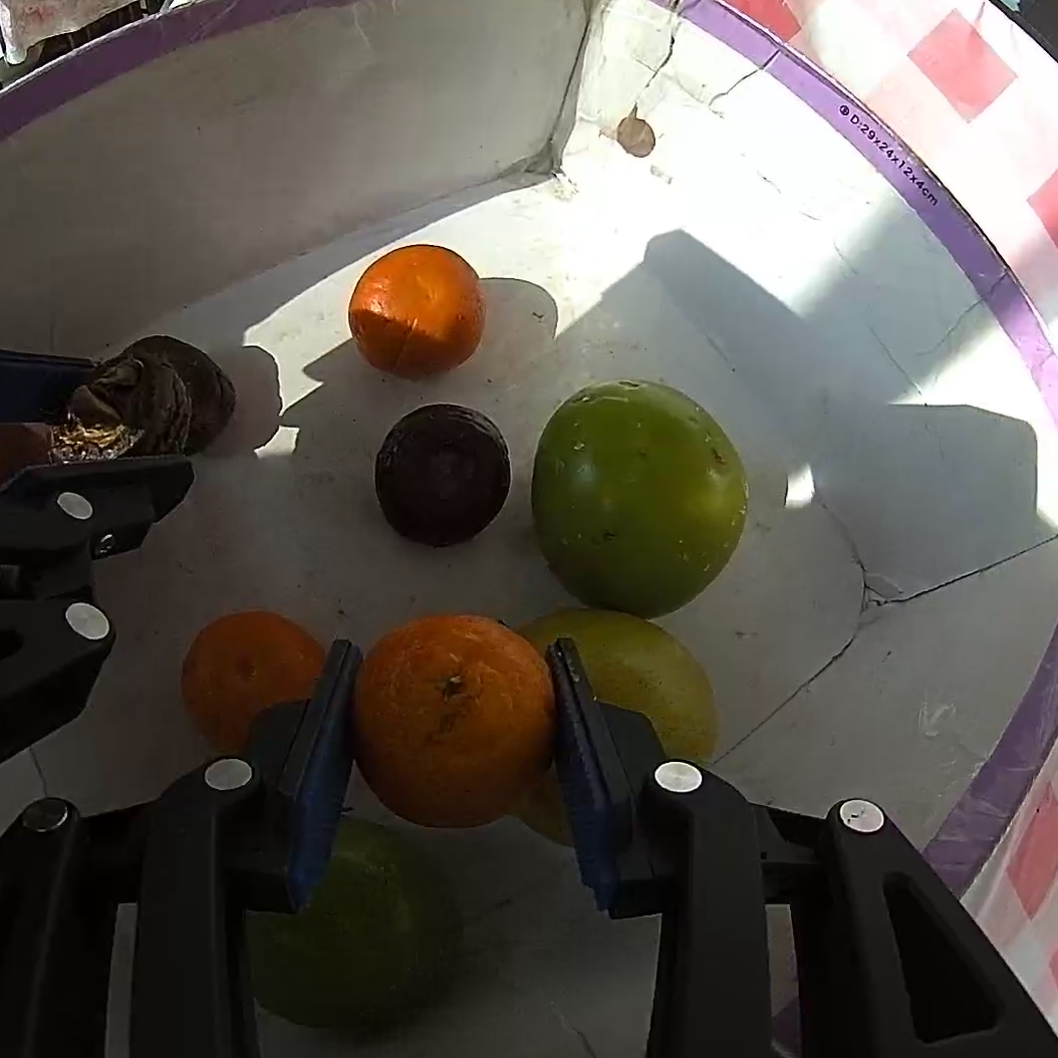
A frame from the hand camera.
With the gripper opened to 17 millimeters, will the dark wrinkled fruit at <441, 460> fit between the fingers? True or false? -> false
Who's closer to the camera, the green fruit at <636, 478> or the dark wrinkled fruit at <441, 460>? -> the green fruit
